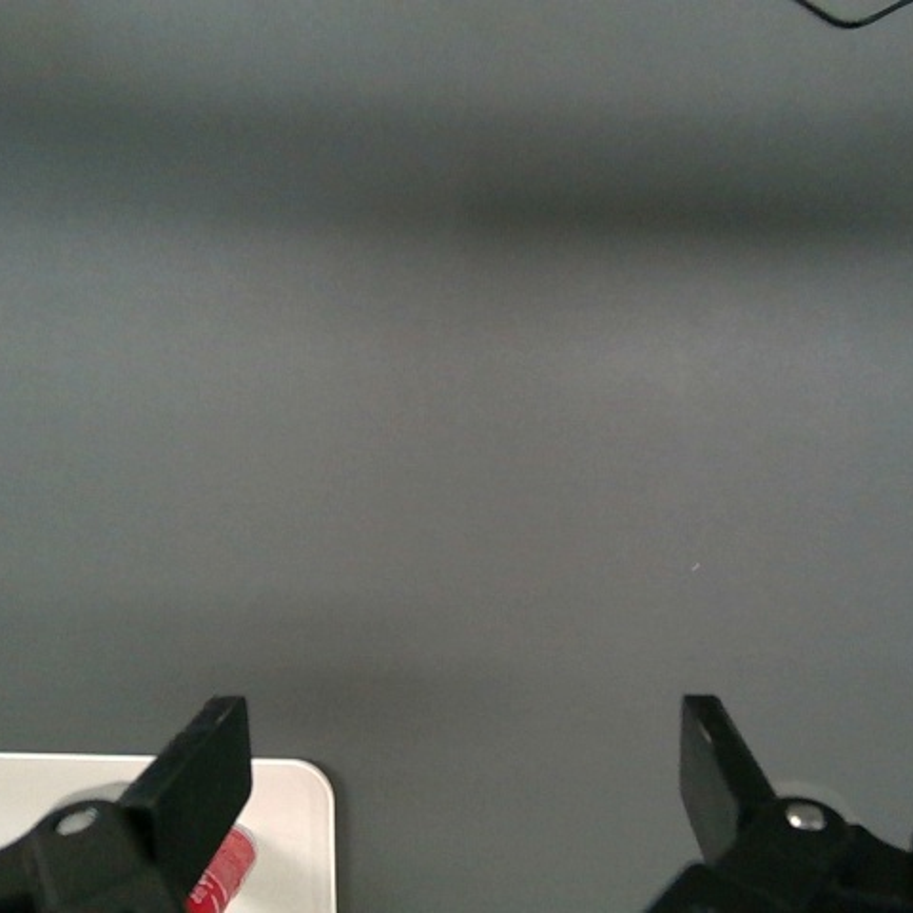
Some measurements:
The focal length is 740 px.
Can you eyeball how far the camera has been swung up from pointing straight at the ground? about 5°
